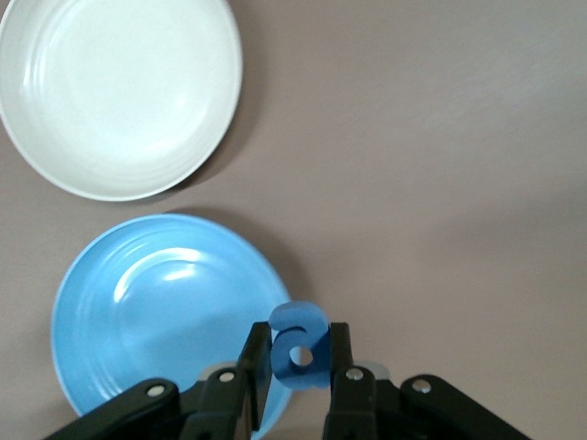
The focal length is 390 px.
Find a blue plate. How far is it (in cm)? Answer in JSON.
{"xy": [163, 297], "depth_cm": 33.1}
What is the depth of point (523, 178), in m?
0.303
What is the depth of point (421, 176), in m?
0.310
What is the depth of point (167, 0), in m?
0.321
